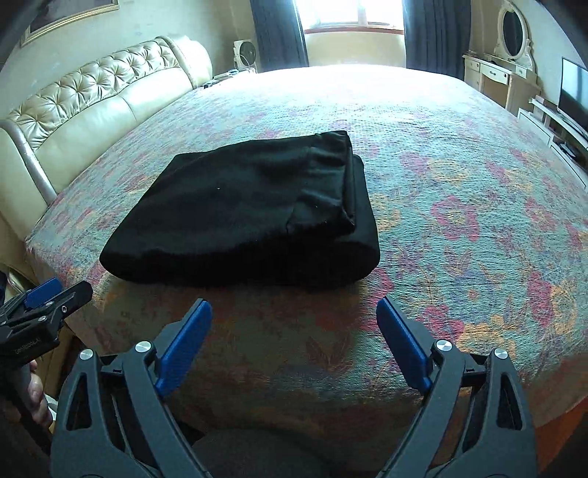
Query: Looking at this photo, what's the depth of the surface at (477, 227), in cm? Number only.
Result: 21.6
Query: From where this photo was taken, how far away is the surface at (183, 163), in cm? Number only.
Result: 31.9
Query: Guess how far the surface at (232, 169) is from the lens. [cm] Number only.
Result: 26.1
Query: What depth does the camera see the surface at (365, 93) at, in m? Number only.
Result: 0.586
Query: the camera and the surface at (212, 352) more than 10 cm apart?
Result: yes
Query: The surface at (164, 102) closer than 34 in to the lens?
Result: no
